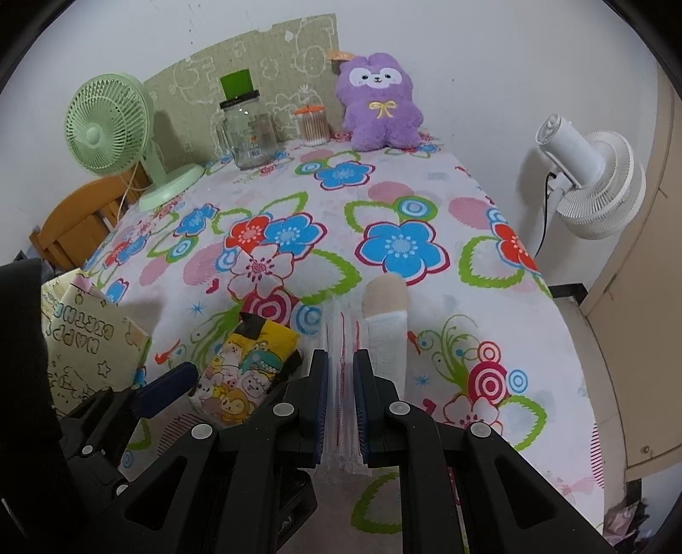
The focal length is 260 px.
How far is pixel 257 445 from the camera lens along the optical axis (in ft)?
0.197

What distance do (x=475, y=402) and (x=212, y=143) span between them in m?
0.672

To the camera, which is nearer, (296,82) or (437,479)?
(437,479)

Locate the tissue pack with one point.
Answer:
[242, 366]

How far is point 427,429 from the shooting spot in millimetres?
66

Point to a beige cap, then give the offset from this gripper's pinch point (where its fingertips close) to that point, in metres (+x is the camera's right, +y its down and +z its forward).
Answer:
[385,295], offset (0.032, -0.035, 0.057)

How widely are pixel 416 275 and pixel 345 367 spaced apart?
0.335 ft

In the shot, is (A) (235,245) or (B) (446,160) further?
(B) (446,160)

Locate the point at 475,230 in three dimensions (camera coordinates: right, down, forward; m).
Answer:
(0.133, -0.060, 0.227)

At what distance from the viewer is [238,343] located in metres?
0.153

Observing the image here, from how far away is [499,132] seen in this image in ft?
1.475

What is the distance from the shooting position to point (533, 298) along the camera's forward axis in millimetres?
167

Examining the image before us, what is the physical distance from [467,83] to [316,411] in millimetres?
635

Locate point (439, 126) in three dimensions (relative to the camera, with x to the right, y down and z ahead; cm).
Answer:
(22.4, -36.8, 46.7)

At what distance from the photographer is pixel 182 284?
24.0 centimetres

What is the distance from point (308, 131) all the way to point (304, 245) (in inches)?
12.48

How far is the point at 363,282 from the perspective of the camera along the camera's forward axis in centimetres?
20.3

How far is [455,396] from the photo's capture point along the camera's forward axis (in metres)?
0.136

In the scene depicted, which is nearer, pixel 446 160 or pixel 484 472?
pixel 484 472
